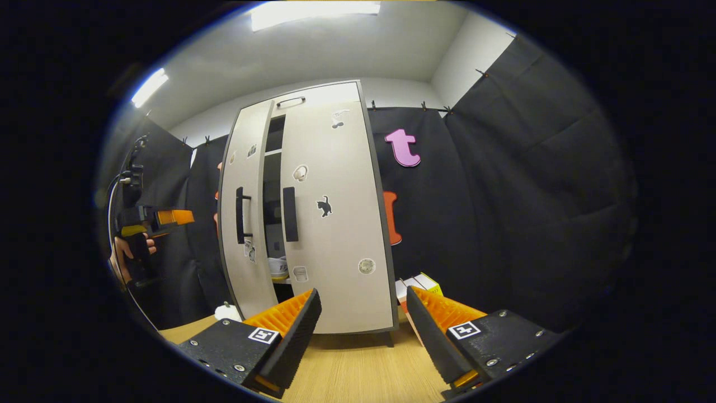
> ok so the surface at (461, 319) and the surface at (437, 164), which one is further away from the camera in this shot
Probably the surface at (437, 164).
> How far does the camera sit from the surface at (373, 289)? Use metres.
That's 0.441 m.
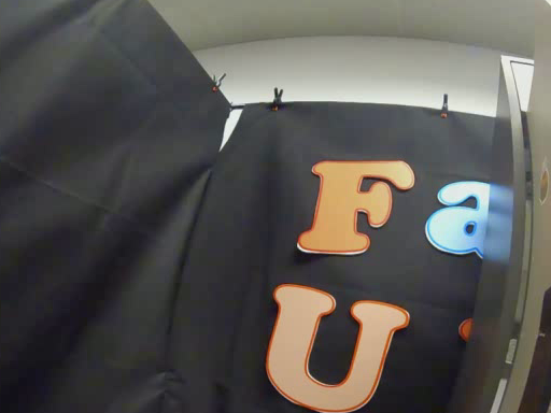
> ok so the surface at (498, 349) and the surface at (295, 184), which one is further away from the camera in this shot
Probably the surface at (295, 184).
> How far does the camera sit from the surface at (163, 371)? Use metres.
That's 0.772 m.
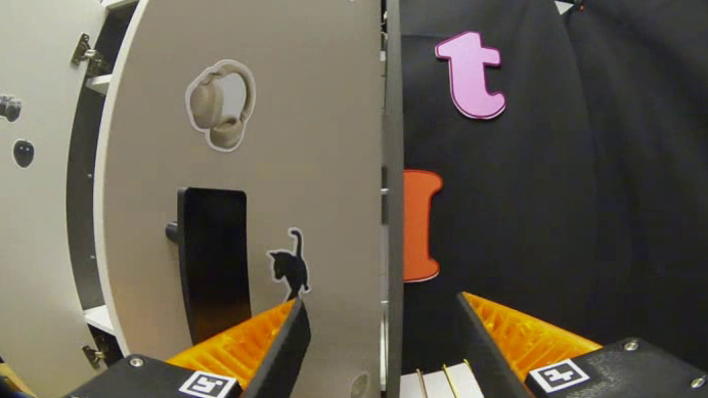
> ok so the surface at (383, 170) and the surface at (496, 169), which one is further away from the camera in this shot
Probably the surface at (496, 169).
> How far does the camera sit from the surface at (386, 118)? Use metres.
That's 0.339 m.
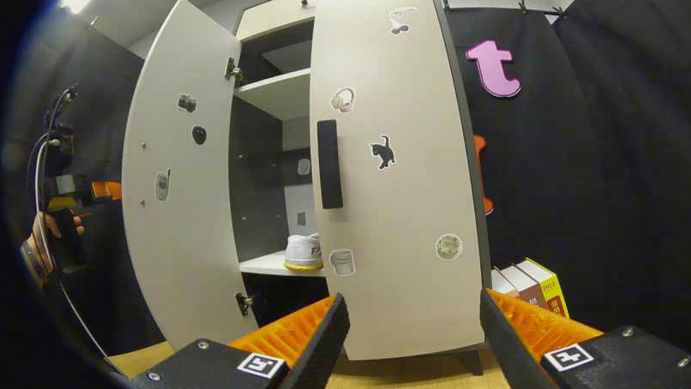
> ok so the surface at (555, 179) and the surface at (204, 299), which one is further away from the camera in this shot
Probably the surface at (555, 179).
> How far does the camera sit from the surface at (563, 224)? Use metres.
That's 0.747 m.
